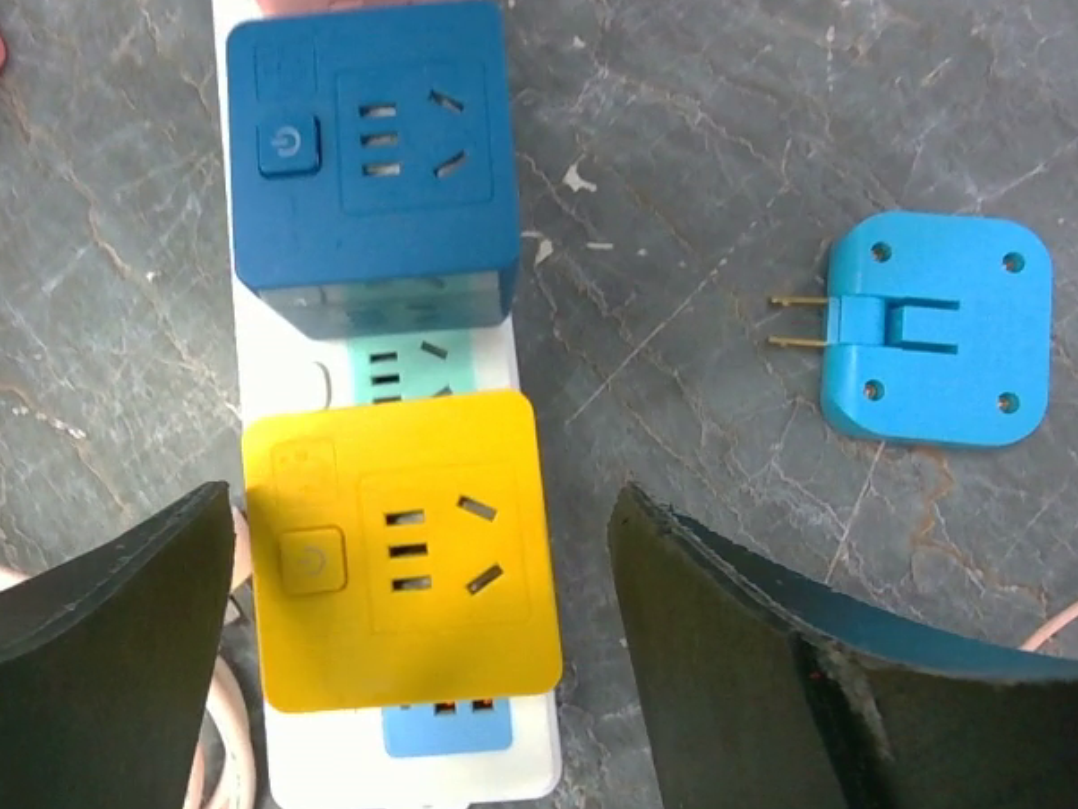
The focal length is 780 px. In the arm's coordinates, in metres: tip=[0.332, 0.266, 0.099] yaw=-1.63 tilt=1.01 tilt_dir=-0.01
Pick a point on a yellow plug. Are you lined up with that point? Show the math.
Yellow plug: pixel (400, 550)
Where the gripper would land if lowered vertically: (422, 495)
Offset right in the picture ≈ -0.004 m
Offset up in the picture ≈ -0.010 m
Picture right, in the arm's axes = (cos(yaw), sin(yaw)) = (cos(-1.63), sin(-1.63)) = (-0.059, -0.998)
Picture up, in the arm's axes = (-sin(yaw), cos(yaw)) = (0.998, -0.059)
Move = offset right × picture right + offset up × picture up = -0.004 × (-0.059, -0.998) + (-0.010) × (0.998, -0.059) = (-0.010, 0.005) m
New position = tip + move = (0.332, 0.266) + (-0.010, 0.005) = (0.322, 0.271) m
Distance to move = √((-0.010)² + 0.005²) = 0.011 m
Lined up (within 0.02 m)? 0.011 < 0.02, so yes
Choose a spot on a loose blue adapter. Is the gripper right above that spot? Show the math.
Loose blue adapter: pixel (937, 330)
Where the gripper would land if lowered vertically: (422, 495)
Offset right in the picture ≈ 0.139 m
Offset up in the picture ≈ 0.046 m
Picture right, in the arm's axes = (cos(yaw), sin(yaw)) = (cos(-1.63), sin(-1.63)) = (-0.059, -0.998)
Picture up, in the arm's axes = (-sin(yaw), cos(yaw)) = (0.998, -0.059)
Move = offset right × picture right + offset up × picture up = 0.139 × (-0.059, -0.998) + 0.046 × (0.998, -0.059) = (0.038, -0.141) m
New position = tip + move = (0.332, 0.266) + (0.038, -0.141) = (0.370, 0.125) m
Distance to move = √(0.038² + (-0.141)²) = 0.146 m
Lined up (within 0.02 m)? 0.146 ≥ 0.02, so no
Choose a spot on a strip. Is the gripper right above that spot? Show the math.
Strip: pixel (391, 783)
Where the gripper would land if lowered vertically: (422, 495)
Offset right in the picture ≈ -0.013 m
Offset up in the picture ≈ -0.075 m
Picture right, in the arm's axes = (cos(yaw), sin(yaw)) = (cos(-1.63), sin(-1.63)) = (-0.059, -0.998)
Picture up, in the arm's axes = (-sin(yaw), cos(yaw)) = (0.998, -0.059)
Move = offset right × picture right + offset up × picture up = -0.013 × (-0.059, -0.998) + (-0.075) × (0.998, -0.059) = (-0.074, 0.017) m
New position = tip + move = (0.332, 0.266) + (-0.074, 0.017) = (0.258, 0.283) m
Distance to move = √((-0.074)² + 0.017²) = 0.076 m
Lined up (within 0.02 m)? 0.076 ≥ 0.02, so no
